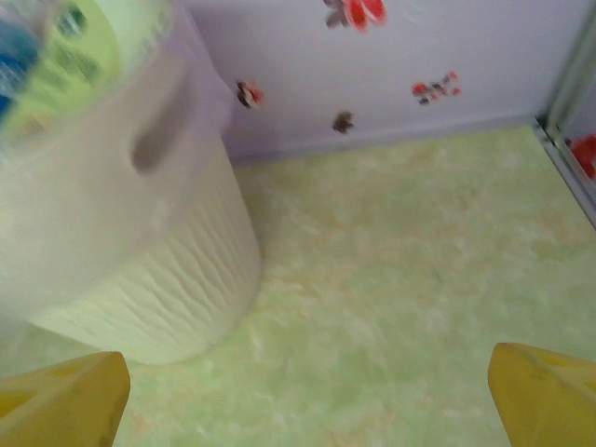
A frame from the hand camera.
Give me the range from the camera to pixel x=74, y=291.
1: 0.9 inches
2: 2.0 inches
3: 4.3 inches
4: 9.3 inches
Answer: 4
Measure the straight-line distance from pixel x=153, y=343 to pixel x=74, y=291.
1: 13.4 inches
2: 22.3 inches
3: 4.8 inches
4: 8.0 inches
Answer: 3
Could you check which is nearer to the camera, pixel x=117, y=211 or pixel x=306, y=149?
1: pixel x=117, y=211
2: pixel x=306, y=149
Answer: 1
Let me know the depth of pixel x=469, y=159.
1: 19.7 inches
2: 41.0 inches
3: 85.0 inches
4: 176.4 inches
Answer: 1
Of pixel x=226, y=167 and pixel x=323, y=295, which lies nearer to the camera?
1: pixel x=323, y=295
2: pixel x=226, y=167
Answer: 2
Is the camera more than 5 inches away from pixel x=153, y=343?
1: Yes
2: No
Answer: 1
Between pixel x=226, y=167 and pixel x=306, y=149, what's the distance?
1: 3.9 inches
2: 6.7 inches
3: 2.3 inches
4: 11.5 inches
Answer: 4
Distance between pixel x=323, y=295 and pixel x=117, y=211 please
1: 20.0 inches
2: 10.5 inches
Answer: 2
